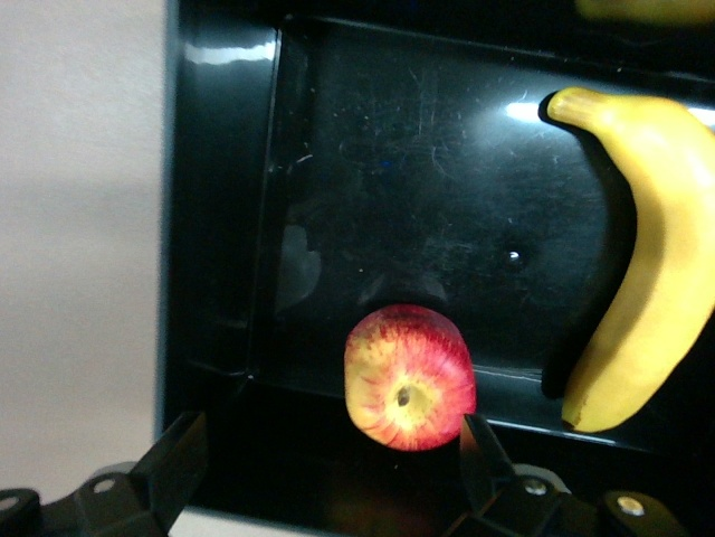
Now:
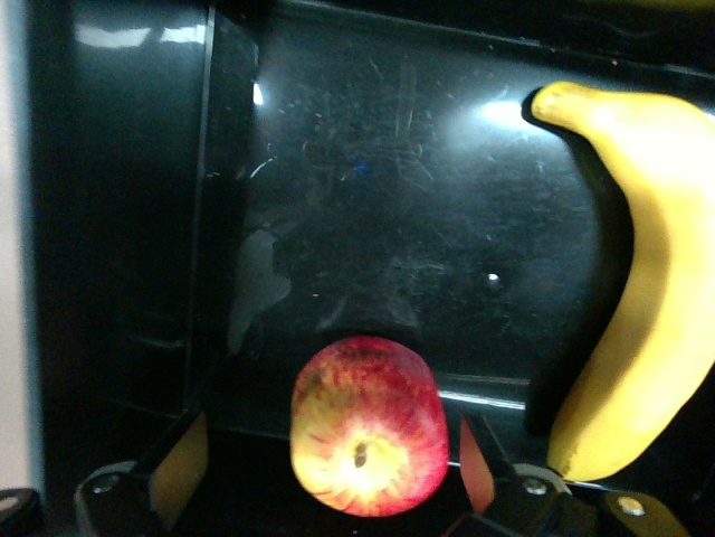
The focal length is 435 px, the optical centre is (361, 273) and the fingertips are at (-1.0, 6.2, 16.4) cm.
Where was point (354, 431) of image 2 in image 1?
[399, 375]
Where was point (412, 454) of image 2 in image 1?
[446, 395]
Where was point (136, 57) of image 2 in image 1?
[232, 72]
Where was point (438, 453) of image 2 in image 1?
[468, 395]
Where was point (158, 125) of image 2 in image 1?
[241, 127]
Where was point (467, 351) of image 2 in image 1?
[490, 320]
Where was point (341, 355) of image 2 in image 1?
[386, 317]
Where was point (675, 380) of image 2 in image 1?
[671, 340]
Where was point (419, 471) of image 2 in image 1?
[452, 410]
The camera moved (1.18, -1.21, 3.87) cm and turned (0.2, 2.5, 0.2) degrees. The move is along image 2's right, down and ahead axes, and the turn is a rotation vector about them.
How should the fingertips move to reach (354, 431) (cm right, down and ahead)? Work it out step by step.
Same point in image 1: (399, 375)
Lens distortion: small
Without the rotation = (399, 375) rotated by (-0.2, -2.5, -0.2) degrees = (380, 376)
Parallax in y = 376 - 431 = -55 px
Pixels from centre = 376 - 273 = 103 px
Depth = (focal length * move down - pixels from centre * move ahead) / parallax = (435 * (-1.21) - 103 * 3.87) / (-55) = (-526.35 - 398.61) / (-55) = -924.96 / (-55) = 16.8 cm
Right of the camera = (x - centre x) * depth / focal length = (354 - 361) * 16.8 / 435 = -0.3 cm
Down from the camera = (y - centre y) * depth / focal length = (431 - 273) * 16.8 / 435 = 6.1 cm
Offset = (right, down, depth) - fingertips = (-0.3, 6.1, 16.8) - (-1.0, 6.2, 16.4) = (0.7, -0.1, 0.4) cm
If I closed now, would that point be between the fingertips? yes
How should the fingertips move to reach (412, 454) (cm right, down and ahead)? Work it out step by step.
Same point in image 1: (446, 395)
Lens distortion: small
Without the rotation = (446, 395) rotated by (-0.2, -2.5, -0.2) degrees = (427, 395)
Parallax in y = 395 - 454 = -59 px
Pixels from centre = 395 - 273 = 122 px
Depth = (focal length * move down - pixels from centre * move ahead) / parallax = (435 * (-1.21) - 122 * 3.87) / (-59) = (-526.35 - 472.14) / (-59) = -998.49 / (-59) = 16.9 cm
Right of the camera = (x - centre x) * depth / focal length = (412 - 361) * 16.9 / 435 = 2.0 cm
Down from the camera = (y - centre y) * depth / focal length = (454 - 273) * 16.9 / 435 = 7.0 cm
Offset = (right, down, depth) - fingertips = (2.0, 7.0, 16.9) - (-1.0, 6.2, 16.4) = (3.0, 0.8, 0.5) cm
If I closed now, would that point be between the fingertips? maybe
